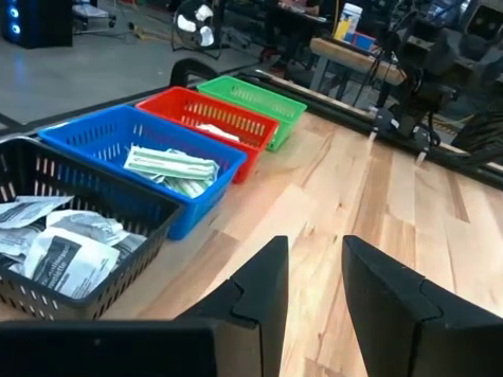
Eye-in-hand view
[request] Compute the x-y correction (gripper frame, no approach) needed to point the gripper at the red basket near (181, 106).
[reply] left by 6.3 inches, then up by 0.3 inches
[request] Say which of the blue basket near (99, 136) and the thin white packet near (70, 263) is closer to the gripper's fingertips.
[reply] the thin white packet
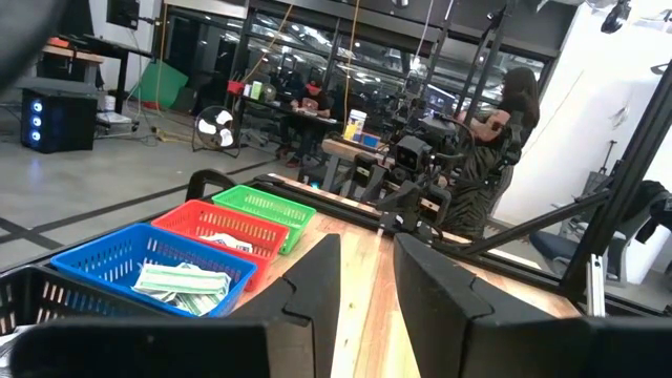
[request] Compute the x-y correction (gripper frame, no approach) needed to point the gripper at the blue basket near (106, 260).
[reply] left by 10.0 inches, then down by 5.2 inches
